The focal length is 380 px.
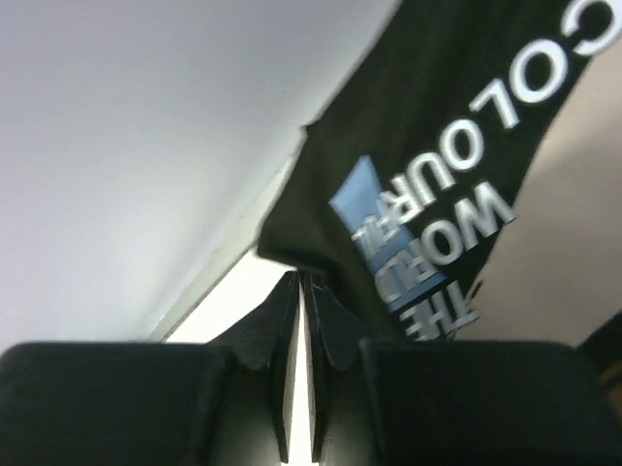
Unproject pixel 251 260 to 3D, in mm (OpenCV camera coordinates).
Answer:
(-39, 20, 260)

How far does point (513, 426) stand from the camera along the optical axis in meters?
0.029

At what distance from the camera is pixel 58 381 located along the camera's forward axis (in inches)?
1.23

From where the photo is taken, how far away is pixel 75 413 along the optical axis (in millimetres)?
30

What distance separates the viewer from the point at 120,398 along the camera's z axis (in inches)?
1.20

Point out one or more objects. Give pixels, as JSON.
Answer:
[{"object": "printed black shirt", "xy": [437, 175]}]

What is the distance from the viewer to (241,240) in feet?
0.881

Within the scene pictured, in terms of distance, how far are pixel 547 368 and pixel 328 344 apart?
49 millimetres

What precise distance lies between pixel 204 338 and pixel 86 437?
34.4 cm

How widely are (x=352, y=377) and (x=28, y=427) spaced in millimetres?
26

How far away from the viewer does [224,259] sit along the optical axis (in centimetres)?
29.6

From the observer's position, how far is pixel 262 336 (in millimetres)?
83

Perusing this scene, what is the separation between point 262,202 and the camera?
241 mm

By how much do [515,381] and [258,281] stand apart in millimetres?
233

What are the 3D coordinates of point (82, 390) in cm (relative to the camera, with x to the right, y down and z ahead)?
(-1.8, 1.3, 3.1)

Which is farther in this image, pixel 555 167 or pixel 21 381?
pixel 555 167

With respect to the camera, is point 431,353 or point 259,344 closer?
point 431,353
